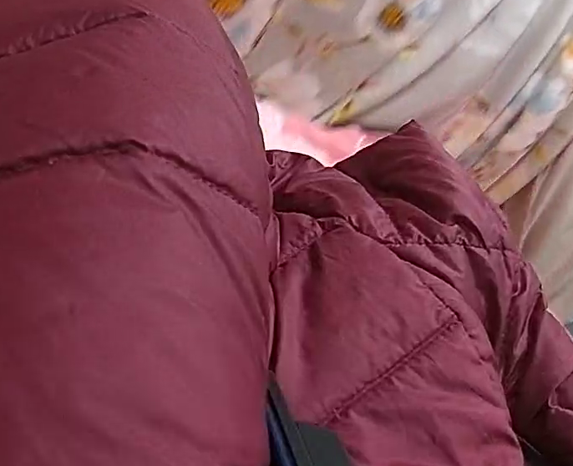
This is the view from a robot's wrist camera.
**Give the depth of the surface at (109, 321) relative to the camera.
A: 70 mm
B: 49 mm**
A

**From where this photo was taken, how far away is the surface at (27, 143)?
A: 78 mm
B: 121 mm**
A

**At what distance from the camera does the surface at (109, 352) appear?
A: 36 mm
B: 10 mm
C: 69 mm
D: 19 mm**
C

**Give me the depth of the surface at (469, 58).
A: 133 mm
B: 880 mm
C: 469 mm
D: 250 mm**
B

